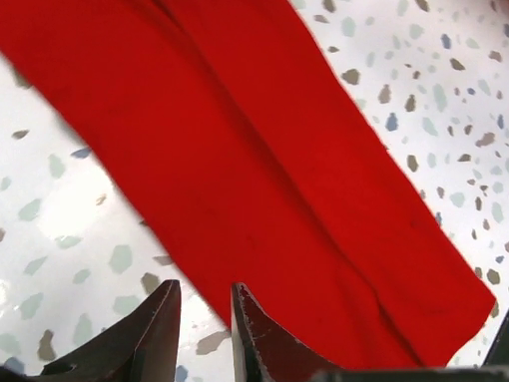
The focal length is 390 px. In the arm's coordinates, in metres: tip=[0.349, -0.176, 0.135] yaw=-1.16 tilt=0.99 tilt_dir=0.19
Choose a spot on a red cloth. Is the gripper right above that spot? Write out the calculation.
Red cloth: pixel (198, 87)
Where the gripper would land: (154, 279)
Error right in the image ≈ 0.029 m
Error up in the image ≈ 0.141 m
Image right, in the arm's axes = (cos(yaw), sin(yaw)) = (cos(-1.16), sin(-1.16)) = (0.399, -0.917)
Image up, in the arm's axes = (-sin(yaw), cos(yaw)) = (0.917, 0.399)
Move = error right * image right + error up * image up = 0.029 * (0.399, -0.917) + 0.141 * (0.917, 0.399) = (0.141, 0.030) m
Goal = tip + move = (0.349, -0.176) + (0.141, 0.030) = (0.490, -0.146) m
Length of the move = sqrt(0.141^2 + 0.030^2) = 0.144 m
Lined up (within 0.02 m)? 0.144 >= 0.02, so no
